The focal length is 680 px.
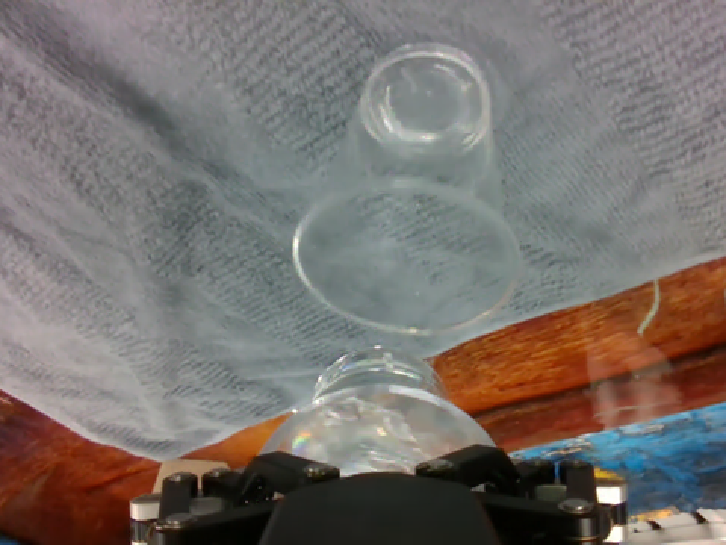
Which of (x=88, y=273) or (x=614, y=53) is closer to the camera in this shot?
(x=614, y=53)

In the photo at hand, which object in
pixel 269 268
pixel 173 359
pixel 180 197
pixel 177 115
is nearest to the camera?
pixel 177 115

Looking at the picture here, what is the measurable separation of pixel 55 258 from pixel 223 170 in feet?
0.469

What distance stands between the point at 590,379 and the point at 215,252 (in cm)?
24.4

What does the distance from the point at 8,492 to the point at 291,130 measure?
0.670 metres

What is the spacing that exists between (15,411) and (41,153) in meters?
0.347

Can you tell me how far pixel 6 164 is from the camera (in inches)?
13.77

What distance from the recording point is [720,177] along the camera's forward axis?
0.935 feet

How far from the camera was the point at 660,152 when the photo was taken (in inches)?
11.05

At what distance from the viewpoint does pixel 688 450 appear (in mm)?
482

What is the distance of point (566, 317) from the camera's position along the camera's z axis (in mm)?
385

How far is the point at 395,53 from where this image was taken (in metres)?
0.265

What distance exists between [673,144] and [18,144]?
29.9 cm

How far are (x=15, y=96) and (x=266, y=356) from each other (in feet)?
0.715

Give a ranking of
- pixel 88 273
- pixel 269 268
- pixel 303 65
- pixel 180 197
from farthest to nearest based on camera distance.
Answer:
pixel 88 273 → pixel 269 268 → pixel 180 197 → pixel 303 65

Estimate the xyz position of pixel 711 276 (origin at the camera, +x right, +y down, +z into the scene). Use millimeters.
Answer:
(176, 2, 341)

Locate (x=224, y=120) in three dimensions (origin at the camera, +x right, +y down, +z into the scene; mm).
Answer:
(-61, -67, 304)

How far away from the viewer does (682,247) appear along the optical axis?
322 mm

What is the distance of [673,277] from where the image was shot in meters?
0.346

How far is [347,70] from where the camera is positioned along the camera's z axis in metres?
0.275

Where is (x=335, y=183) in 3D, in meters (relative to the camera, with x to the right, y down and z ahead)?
(-0.013, -0.042, 0.324)

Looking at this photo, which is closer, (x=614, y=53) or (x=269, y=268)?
(x=614, y=53)

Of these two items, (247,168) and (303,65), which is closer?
(303,65)
